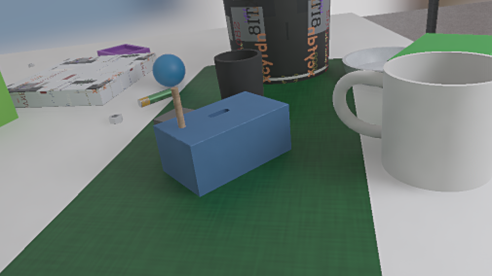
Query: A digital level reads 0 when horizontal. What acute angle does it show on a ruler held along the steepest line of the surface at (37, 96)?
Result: 89 deg.
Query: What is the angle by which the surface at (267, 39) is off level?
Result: 88 deg.
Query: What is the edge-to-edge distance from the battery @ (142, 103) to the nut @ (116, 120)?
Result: 3.2 cm.
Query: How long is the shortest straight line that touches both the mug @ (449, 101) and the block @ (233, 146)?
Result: 3.5 cm.
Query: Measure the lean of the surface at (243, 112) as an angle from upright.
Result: 90 deg.
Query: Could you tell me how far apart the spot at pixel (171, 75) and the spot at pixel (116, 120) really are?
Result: 10.6 cm.
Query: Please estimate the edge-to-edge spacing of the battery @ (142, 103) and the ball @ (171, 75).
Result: 1.9 cm.
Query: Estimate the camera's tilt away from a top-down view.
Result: 64 deg.
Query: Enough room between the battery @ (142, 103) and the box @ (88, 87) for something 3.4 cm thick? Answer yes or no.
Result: Yes.
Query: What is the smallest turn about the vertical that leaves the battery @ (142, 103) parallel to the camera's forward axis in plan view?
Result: 50 deg.
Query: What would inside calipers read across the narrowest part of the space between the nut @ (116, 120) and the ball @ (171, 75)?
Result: 8.9 cm.
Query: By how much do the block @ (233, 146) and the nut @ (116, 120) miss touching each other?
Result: 13.1 cm.
